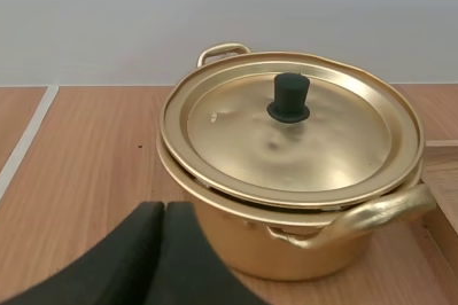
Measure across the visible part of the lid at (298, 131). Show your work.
Physical span ≈ 16.5 cm
Endpoints: (163, 112), (421, 149)
Span in the image = √((421 - 163)² + (149 - 112)²) = 261 px
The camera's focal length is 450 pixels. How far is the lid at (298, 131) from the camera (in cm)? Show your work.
Distance from the camera = focal length × physical span / span in the image = 450 × 16.5 / 261 = 28.4 cm
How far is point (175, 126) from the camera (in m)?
0.29
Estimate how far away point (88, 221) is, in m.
0.32
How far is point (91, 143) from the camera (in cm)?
39.9
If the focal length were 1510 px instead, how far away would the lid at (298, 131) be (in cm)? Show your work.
Distance from the camera = focal length × physical span / span in the image = 1510 × 16.5 / 261 = 95.5 cm
